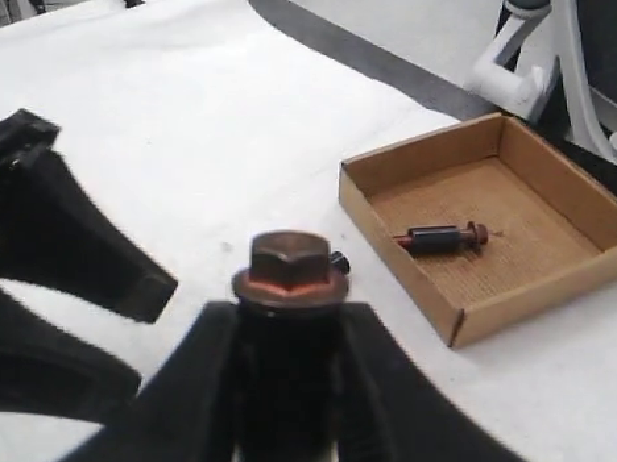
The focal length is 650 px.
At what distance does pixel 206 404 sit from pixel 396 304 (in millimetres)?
365

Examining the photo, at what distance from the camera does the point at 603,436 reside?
0.384 m

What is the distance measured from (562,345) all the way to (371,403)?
37.3 cm

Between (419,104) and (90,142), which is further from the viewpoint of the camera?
(419,104)

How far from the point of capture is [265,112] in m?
0.587

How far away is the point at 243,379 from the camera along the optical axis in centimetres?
10.9

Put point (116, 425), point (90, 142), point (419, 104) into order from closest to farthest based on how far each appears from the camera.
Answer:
point (116, 425)
point (90, 142)
point (419, 104)

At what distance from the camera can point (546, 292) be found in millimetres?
418

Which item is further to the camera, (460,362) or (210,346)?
(460,362)

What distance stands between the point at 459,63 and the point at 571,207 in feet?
5.378

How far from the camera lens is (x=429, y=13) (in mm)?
2254

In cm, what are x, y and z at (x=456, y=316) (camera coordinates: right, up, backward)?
(8.8, -5.1, -39.5)

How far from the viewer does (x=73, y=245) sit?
0.238 meters

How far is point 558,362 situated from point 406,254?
11.2 centimetres

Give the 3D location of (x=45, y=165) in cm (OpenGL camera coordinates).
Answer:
(-9.6, 2.4, -23.1)

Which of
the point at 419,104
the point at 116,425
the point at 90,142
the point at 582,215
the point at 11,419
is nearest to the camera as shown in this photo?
the point at 116,425

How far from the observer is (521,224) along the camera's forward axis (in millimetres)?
497

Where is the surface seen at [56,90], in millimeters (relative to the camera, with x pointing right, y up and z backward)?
(-241, 134, -600)

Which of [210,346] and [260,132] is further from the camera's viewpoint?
[260,132]

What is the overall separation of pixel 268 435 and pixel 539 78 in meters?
0.863

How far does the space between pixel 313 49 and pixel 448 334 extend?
37.2 centimetres

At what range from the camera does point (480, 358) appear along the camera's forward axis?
41.6 centimetres

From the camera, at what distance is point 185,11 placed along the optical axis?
2.255 ft
